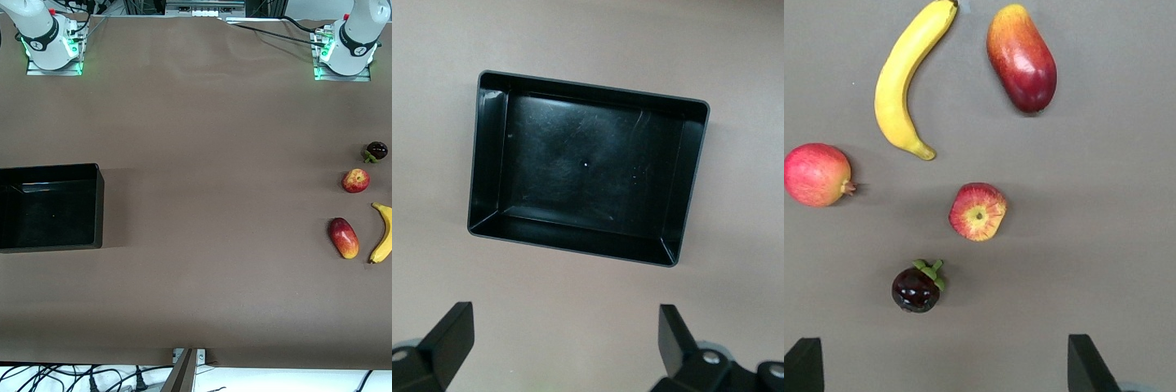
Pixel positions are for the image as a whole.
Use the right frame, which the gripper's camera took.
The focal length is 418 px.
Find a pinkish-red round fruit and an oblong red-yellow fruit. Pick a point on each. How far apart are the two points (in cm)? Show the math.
Pinkish-red round fruit: at (817, 173), depth ≈ 47.5 cm
Oblong red-yellow fruit: at (1021, 57), depth ≈ 45.1 cm
Offset across the image ≈ 26.2 cm
Depth offset = 47.5 - 45.1 = 2.4 cm
Straight-line distance = sqrt(offset across the image^2 + depth offset^2) = sqrt(26.2^2 + 2.4^2) = 26.3 cm
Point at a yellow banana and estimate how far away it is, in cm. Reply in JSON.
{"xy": [908, 76], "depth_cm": 48.8}
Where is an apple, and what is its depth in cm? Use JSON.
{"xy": [979, 212], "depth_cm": 48.2}
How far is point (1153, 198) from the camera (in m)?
0.534
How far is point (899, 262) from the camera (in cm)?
56.7
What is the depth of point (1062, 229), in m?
0.548
